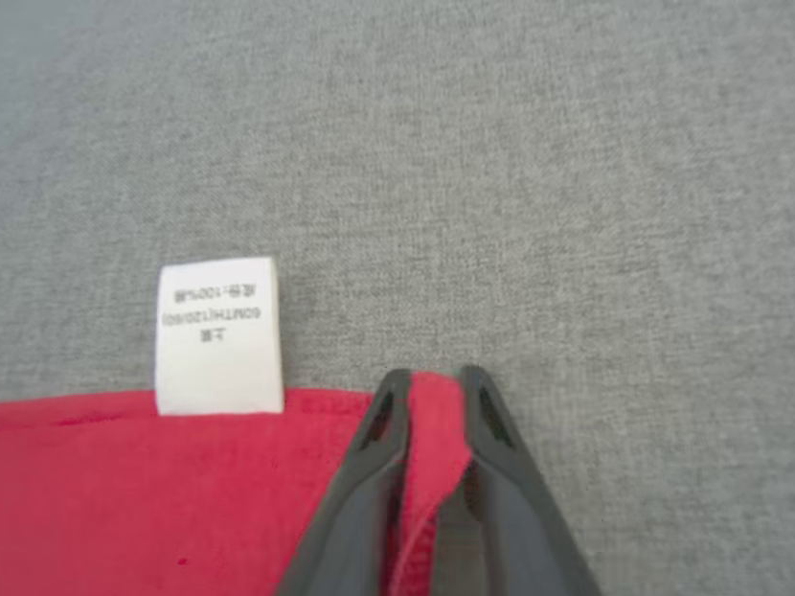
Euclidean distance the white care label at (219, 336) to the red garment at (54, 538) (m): 0.056
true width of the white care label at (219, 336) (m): 0.027
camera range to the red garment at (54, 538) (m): 0.098
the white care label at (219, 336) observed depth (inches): 3.9
